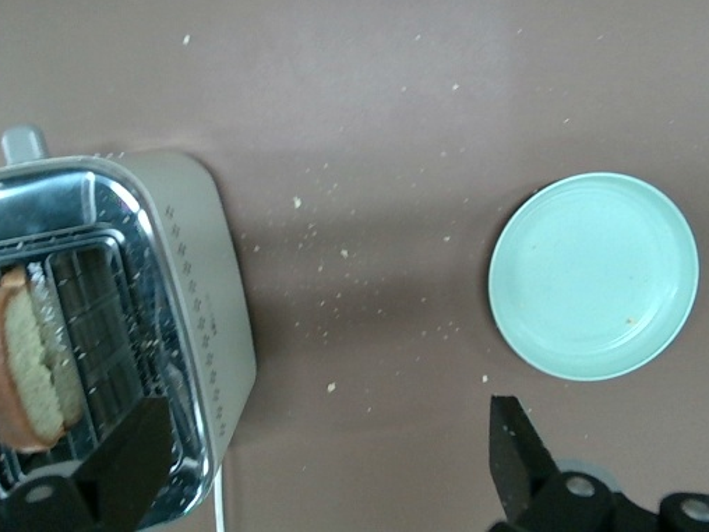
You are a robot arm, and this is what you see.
lateral move to align with the plate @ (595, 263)	23.0 centimetres right.
the toaster lateral position vs fingertips	13.5 centimetres left.
side offset from the jaws to the bread slice @ (18, 393)	18.4 centimetres left.
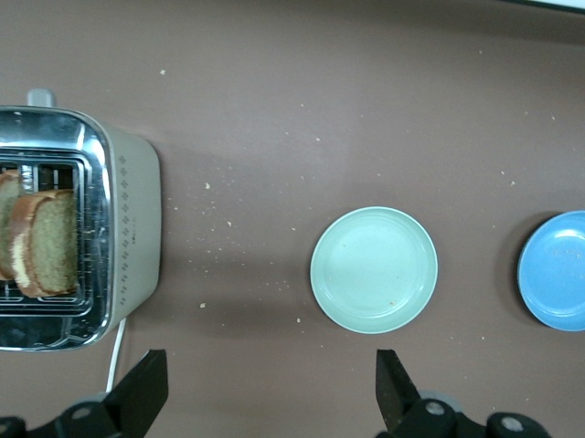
lateral move to align with the toaster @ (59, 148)	22.1 centimetres left.
the bread slice @ (43, 224) lateral position vs fingertips	22.7 centimetres left.
